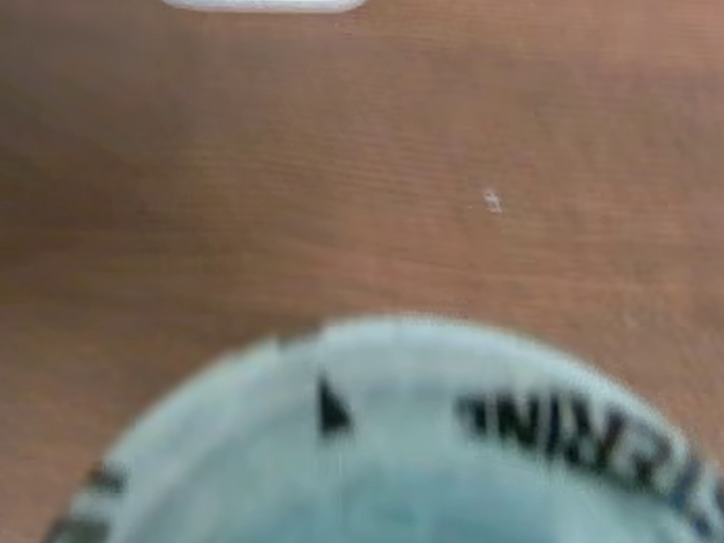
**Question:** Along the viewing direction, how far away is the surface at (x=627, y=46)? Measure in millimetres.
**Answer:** 258mm

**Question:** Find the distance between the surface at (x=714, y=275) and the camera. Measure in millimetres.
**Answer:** 231mm

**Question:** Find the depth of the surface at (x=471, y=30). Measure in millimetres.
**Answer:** 261mm

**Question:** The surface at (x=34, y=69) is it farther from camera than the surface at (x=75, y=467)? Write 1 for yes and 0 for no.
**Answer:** 1

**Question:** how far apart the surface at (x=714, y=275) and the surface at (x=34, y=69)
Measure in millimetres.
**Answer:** 259mm

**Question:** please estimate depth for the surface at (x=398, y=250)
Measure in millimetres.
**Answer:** 236mm

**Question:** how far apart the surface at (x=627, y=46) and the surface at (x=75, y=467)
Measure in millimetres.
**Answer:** 248mm

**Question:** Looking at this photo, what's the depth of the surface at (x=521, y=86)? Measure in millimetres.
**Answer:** 254mm

